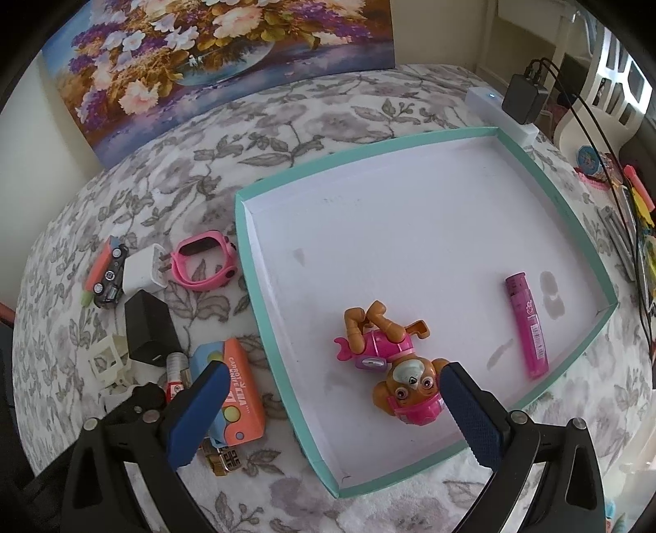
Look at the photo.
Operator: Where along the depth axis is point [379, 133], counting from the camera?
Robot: It's about 234mm away.
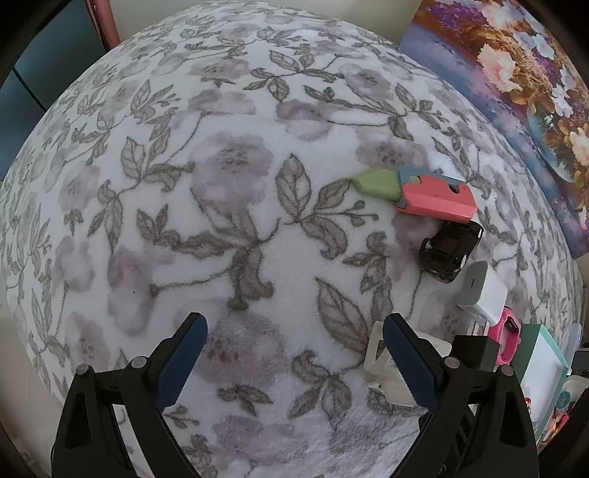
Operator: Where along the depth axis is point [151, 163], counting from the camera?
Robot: It's about 146mm away.
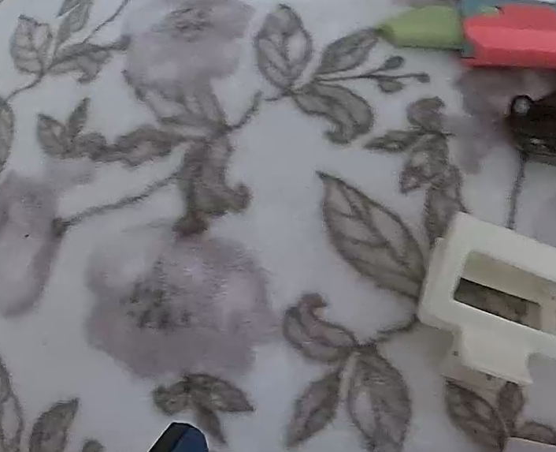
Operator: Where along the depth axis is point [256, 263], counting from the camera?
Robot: It's about 170mm away.
